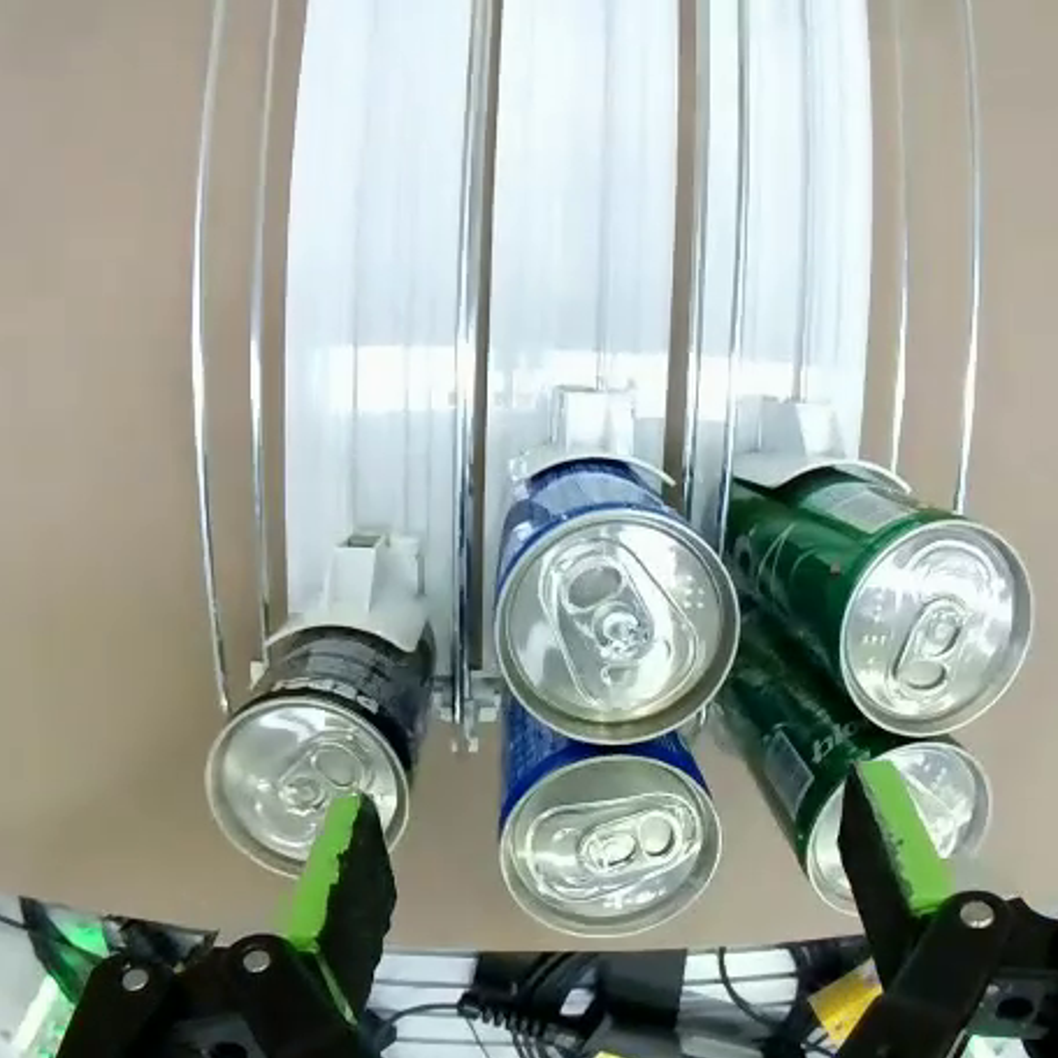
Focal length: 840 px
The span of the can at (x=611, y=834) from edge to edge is 5 cm.
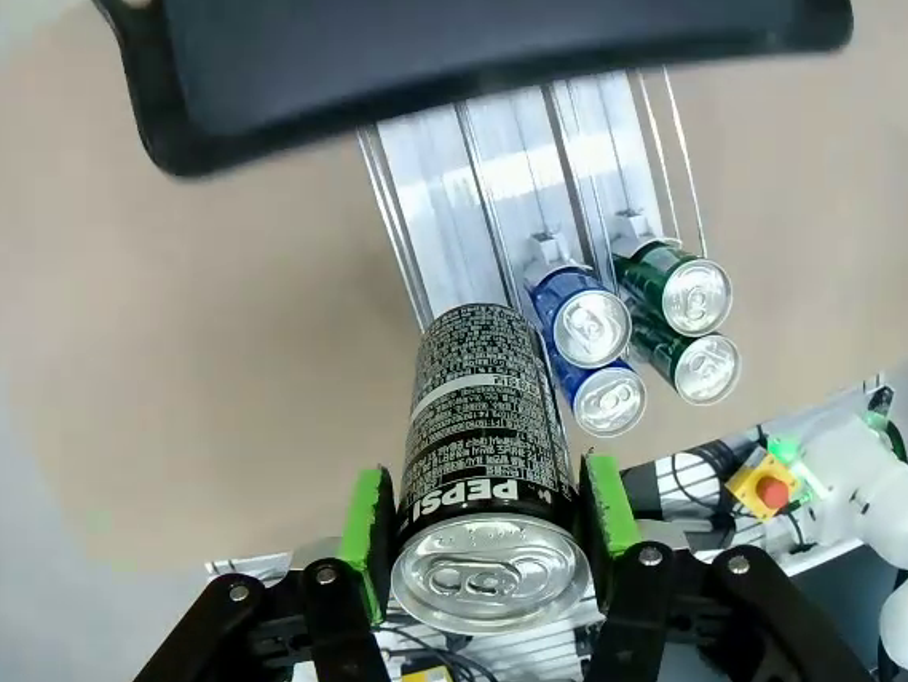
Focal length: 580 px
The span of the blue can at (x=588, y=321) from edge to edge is 5 cm.
